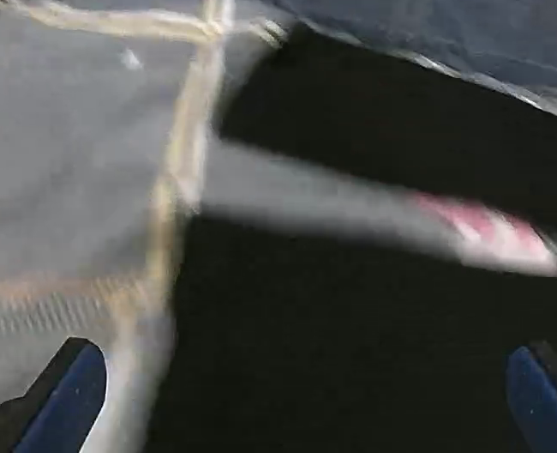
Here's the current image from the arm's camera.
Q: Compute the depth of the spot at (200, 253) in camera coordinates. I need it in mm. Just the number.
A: 224
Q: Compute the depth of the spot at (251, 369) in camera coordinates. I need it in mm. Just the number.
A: 198
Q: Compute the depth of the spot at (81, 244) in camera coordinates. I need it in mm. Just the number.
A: 222
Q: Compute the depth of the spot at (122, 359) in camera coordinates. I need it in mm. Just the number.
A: 200
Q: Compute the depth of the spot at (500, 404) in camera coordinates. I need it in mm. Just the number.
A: 206
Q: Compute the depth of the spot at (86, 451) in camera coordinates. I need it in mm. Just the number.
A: 183
